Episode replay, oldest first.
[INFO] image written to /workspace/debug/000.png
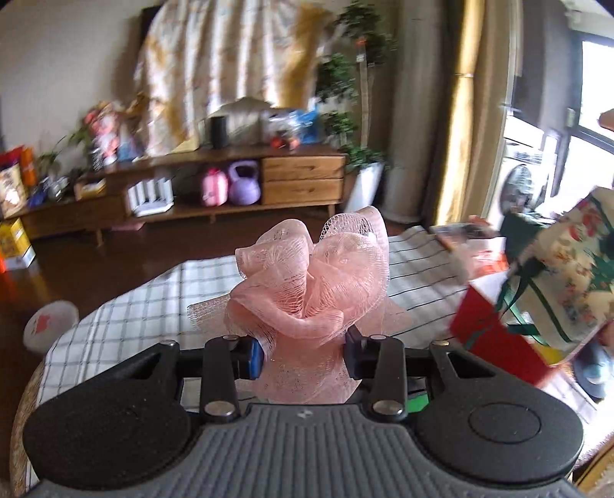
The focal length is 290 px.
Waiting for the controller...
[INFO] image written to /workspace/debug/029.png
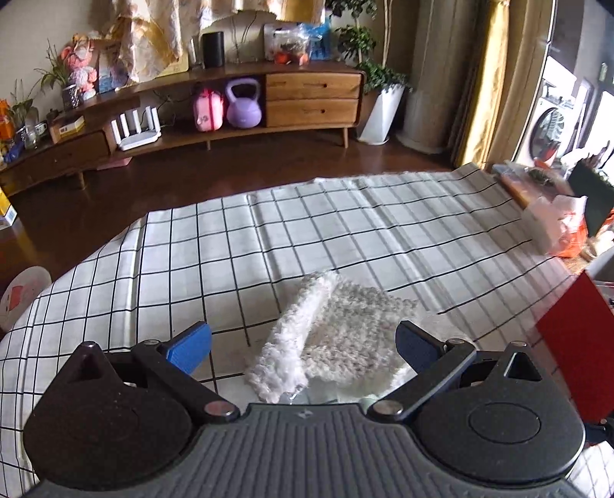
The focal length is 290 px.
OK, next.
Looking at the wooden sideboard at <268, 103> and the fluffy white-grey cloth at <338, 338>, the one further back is the wooden sideboard.
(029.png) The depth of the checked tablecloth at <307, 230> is 1.2 feet.
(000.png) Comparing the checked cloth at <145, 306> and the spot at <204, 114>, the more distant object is the spot at <204, 114>.
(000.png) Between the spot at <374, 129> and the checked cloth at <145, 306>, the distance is 6.2 feet.
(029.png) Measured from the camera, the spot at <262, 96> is 4.2 feet away.
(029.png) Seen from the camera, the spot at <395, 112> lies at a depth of 5.6 feet.
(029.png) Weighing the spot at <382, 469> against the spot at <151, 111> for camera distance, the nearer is the spot at <382, 469>.
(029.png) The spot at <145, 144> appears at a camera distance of 4.3 feet.
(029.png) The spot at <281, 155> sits 5.0 feet from the camera.
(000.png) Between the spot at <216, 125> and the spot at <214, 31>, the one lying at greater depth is the spot at <216, 125>.
